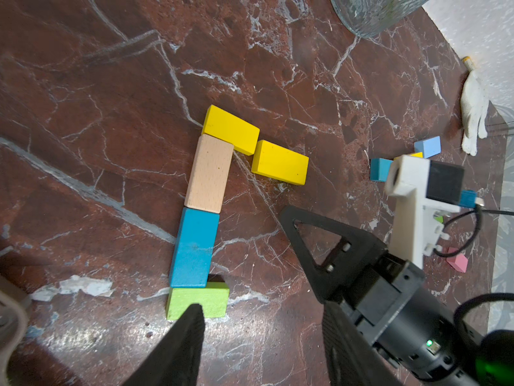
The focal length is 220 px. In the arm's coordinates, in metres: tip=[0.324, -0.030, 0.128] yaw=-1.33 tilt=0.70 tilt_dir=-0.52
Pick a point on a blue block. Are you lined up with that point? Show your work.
Blue block: at (190, 266)
Spot straight below the gripper: (202, 257)
Error right in the image: about -0.009 m
Error up in the image: about -0.005 m
Image right, in the arm's axes = (cos(yaw), sin(yaw)) = (cos(-1.33), sin(-1.33)) = (0.238, -0.971)
Image up, in the arm's axes = (-sin(yaw), cos(yaw)) = (0.971, 0.238)
Move = error right * image right + error up * image up = -0.009 * (0.238, -0.971) + (-0.005) * (0.971, 0.238) = (-0.007, 0.008) m
Target = tip + move = (0.324, -0.030) + (-0.007, 0.008) = (0.317, -0.022) m
Length of the move = sqrt((-0.007)^2 + 0.008^2) = 0.011 m
Lined up (within 0.02 m)? 0.011 < 0.02, so yes
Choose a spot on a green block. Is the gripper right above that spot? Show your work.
Green block: at (210, 296)
Spot straight below the gripper: (202, 257)
Error right in the image: about 0.008 m
Error up in the image: about -0.033 m
Image right, in the arm's axes = (cos(yaw), sin(yaw)) = (cos(-1.33), sin(-1.33)) = (0.238, -0.971)
Image up, in the arm's axes = (-sin(yaw), cos(yaw)) = (0.971, 0.238)
Move = error right * image right + error up * image up = 0.008 * (0.238, -0.971) + (-0.033) * (0.971, 0.238) = (-0.030, -0.016) m
Target = tip + move = (0.324, -0.030) + (-0.030, -0.016) = (0.294, -0.046) m
Length of the move = sqrt((-0.030)^2 + (-0.016)^2) = 0.034 m
Lined up (within 0.02 m)? 0.034 >= 0.02, so no
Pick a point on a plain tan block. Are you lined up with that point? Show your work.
Plain tan block: at (214, 150)
Spot straight below the gripper: (202, 257)
Error right in the image: about 0.010 m
Error up in the image: about 0.086 m
Image right, in the arm's axes = (cos(yaw), sin(yaw)) = (cos(-1.33), sin(-1.33)) = (0.238, -0.971)
Image up, in the arm's axes = (-sin(yaw), cos(yaw)) = (0.971, 0.238)
Move = error right * image right + error up * image up = 0.010 * (0.238, -0.971) + 0.086 * (0.971, 0.238) = (0.086, 0.011) m
Target = tip + move = (0.324, -0.030) + (0.086, 0.011) = (0.410, -0.019) m
Length of the move = sqrt(0.086^2 + 0.011^2) = 0.087 m
Lined up (within 0.02 m)? 0.087 >= 0.02, so no
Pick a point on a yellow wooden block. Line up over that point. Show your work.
Yellow wooden block: at (223, 126)
Spot straight below the gripper: (202, 257)
Error right in the image: about 0.018 m
Error up in the image: about 0.107 m
Image right, in the arm's axes = (cos(yaw), sin(yaw)) = (cos(-1.33), sin(-1.33)) = (0.238, -0.971)
Image up, in the arm's axes = (-sin(yaw), cos(yaw)) = (0.971, 0.238)
Move = error right * image right + error up * image up = 0.018 * (0.238, -0.971) + 0.107 * (0.971, 0.238) = (0.108, 0.008) m
Target = tip + move = (0.324, -0.030) + (0.108, 0.008) = (0.432, -0.022) m
Length of the move = sqrt(0.108^2 + 0.008^2) = 0.108 m
Lined up already (within 0.02 m)? 0.108 >= 0.02, so no
